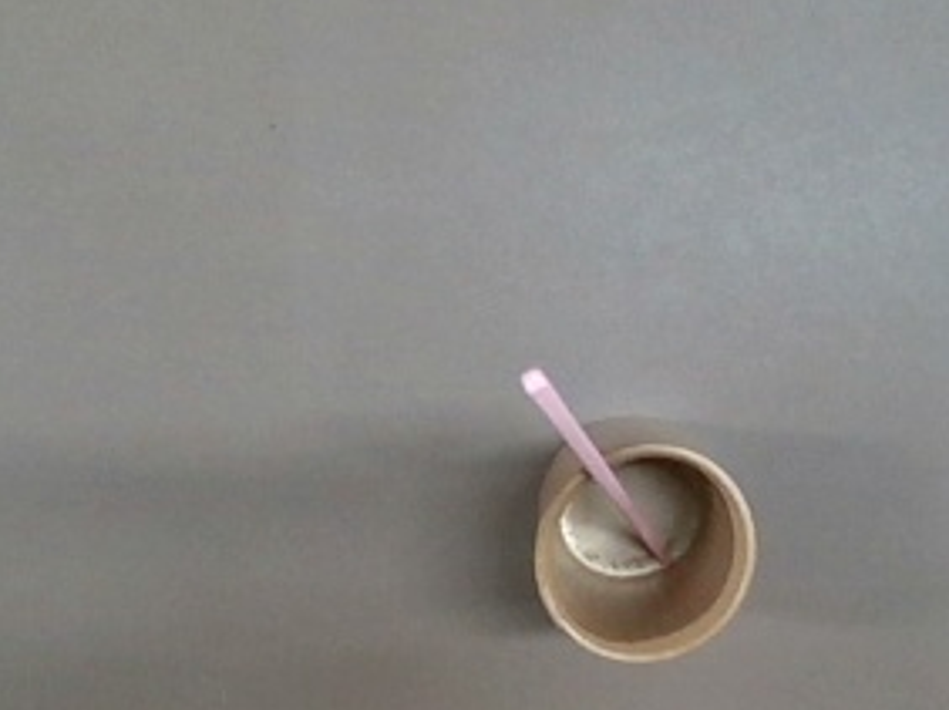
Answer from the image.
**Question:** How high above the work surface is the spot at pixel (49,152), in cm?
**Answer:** 0.0

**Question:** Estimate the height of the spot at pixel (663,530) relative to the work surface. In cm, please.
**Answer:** 2.5

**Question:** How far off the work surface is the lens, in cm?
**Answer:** 58.8

